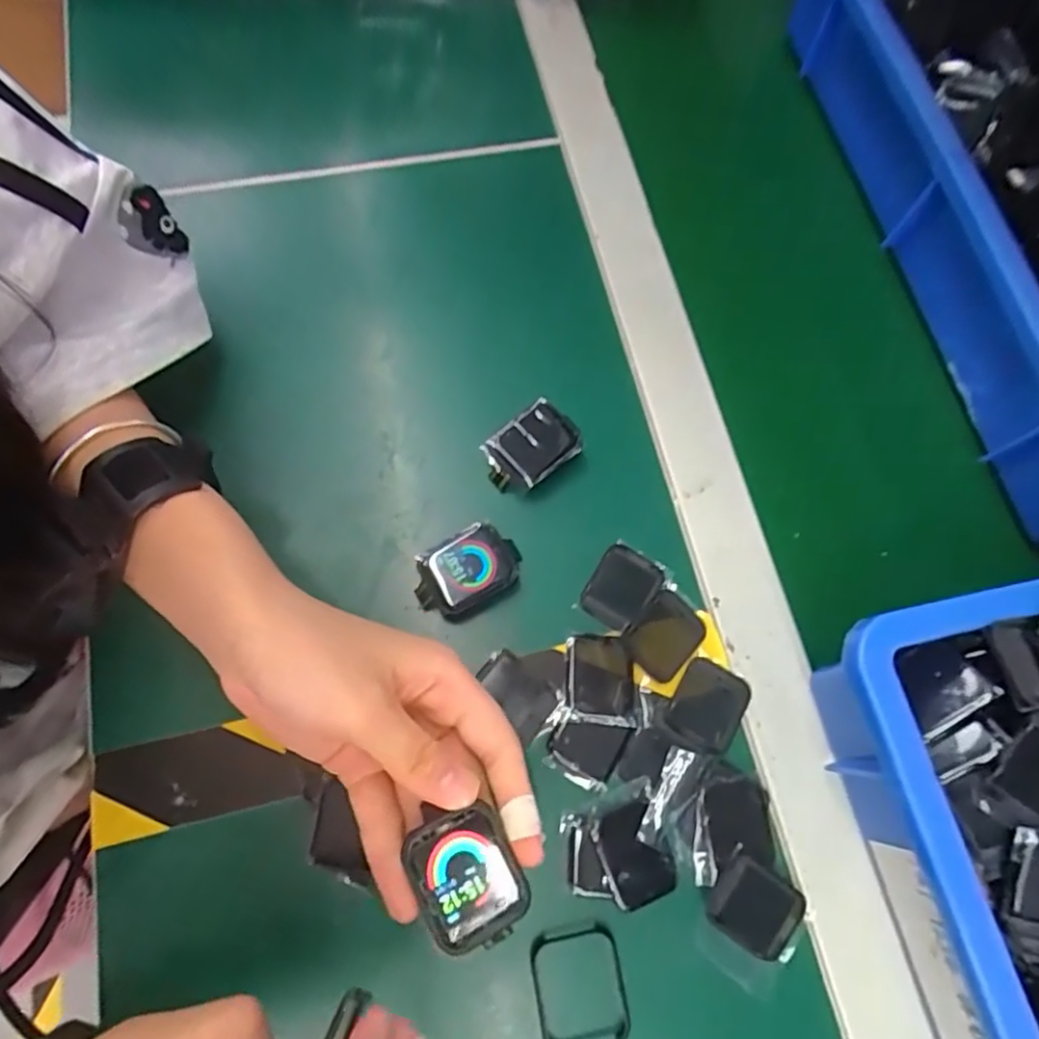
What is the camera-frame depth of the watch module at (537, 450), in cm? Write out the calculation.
Edge pixels: (490, 480), (570, 419)
Actual size parallel to the image plane: about 5.2 cm
Size in the image = sqrt((570 - 490)^2 + (480 - 419)^2) = 101 px
Focal length: about 650 px
Depth = focal length * actual size / size in the image = 650 * 5.2 / 101 = 33.5 cm
